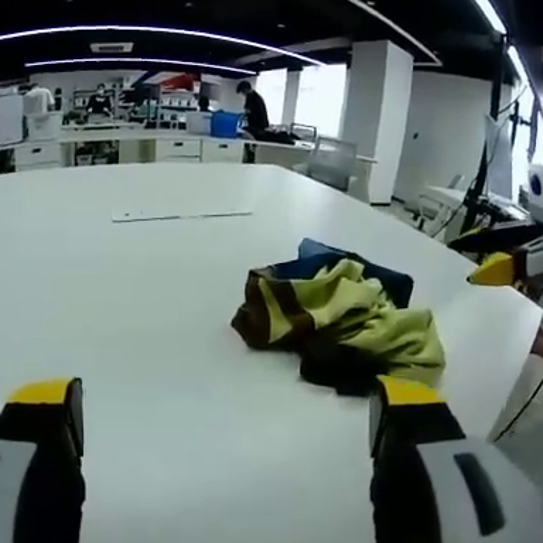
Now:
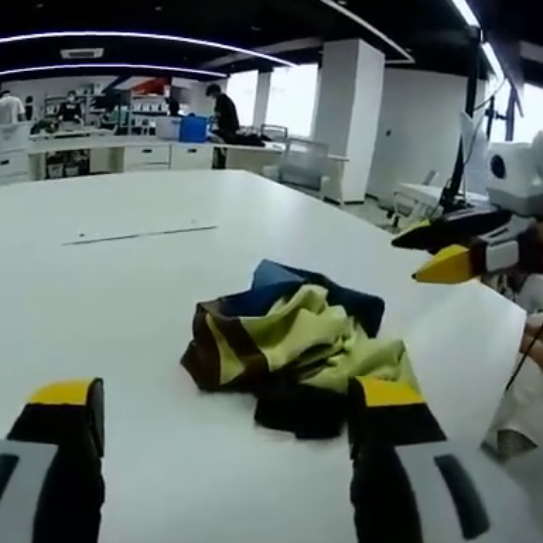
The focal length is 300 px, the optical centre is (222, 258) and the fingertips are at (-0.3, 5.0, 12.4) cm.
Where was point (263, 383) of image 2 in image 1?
[309, 340]
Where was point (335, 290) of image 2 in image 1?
[370, 267]
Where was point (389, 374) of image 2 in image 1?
[419, 338]
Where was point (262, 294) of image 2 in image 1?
[307, 263]
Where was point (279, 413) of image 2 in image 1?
[321, 372]
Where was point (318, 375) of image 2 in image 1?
[357, 336]
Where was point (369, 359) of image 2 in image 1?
[402, 323]
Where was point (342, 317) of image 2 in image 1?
[378, 287]
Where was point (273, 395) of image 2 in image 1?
[316, 355]
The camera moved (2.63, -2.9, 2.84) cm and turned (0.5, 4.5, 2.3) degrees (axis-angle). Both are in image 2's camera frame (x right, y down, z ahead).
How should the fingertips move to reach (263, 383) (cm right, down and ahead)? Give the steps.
In image 1: (309, 340)
Lens distortion: too large to triangulate
Depth ≈ 24.6 cm
Right of the camera ≈ 3.6 cm
Down from the camera ≈ 11.1 cm
From the fingertips = (right, down, depth) - fingertips = (3.6, 11.1, 24.6) - (-0.3, 5.0, 12.4) = (3.9, 6.1, 12.2) cm
Would closing now pinch that exact spot? no
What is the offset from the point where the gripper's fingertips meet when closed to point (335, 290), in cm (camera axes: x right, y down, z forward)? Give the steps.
In image 1: (370, 267)
Lens distortion: too large to triangulate
Depth ≈ 31.2 cm
Right of the camera ≈ 12.5 cm
Down from the camera ≈ 3.6 cm
From the fingertips = (right, down, depth) - fingertips = (12.5, 3.6, 31.2) - (-0.3, 5.0, 12.4) = (12.8, -1.4, 18.8) cm
Would closing now pinch that exact spot? no
